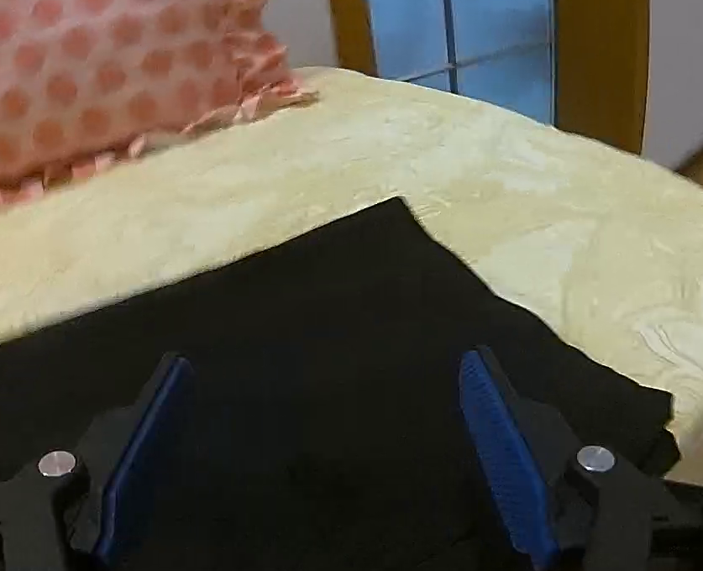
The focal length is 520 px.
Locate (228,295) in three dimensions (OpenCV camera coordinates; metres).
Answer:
(-0.052, 0.005, 0.216)

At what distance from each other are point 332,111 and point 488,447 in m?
0.373

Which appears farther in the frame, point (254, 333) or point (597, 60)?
point (597, 60)

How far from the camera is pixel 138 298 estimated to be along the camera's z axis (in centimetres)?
21.9

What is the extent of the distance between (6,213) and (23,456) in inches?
11.23

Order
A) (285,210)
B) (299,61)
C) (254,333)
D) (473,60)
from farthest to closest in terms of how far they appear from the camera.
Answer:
(473,60), (299,61), (285,210), (254,333)

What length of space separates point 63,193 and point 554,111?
5.020 ft

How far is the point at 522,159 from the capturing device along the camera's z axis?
1.026ft

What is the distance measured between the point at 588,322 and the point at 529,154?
0.159m

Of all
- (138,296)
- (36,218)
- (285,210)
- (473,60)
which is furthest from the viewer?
(473,60)

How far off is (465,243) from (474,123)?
158mm

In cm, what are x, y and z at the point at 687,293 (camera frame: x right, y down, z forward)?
(14.9, 0.7, 19.6)

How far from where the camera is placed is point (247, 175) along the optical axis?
34.0 cm

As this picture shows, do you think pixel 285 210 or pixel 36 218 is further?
pixel 36 218

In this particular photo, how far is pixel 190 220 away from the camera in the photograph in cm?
30.0

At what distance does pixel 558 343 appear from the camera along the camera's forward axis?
0.176 metres

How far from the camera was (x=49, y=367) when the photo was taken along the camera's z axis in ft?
0.627

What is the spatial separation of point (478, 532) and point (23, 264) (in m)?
0.296

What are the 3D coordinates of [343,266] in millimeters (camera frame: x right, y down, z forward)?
(-4, -8, 226)

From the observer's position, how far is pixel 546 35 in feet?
4.414

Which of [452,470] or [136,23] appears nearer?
[452,470]

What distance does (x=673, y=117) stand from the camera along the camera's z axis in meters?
1.469

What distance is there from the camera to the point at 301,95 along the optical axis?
45.2 cm
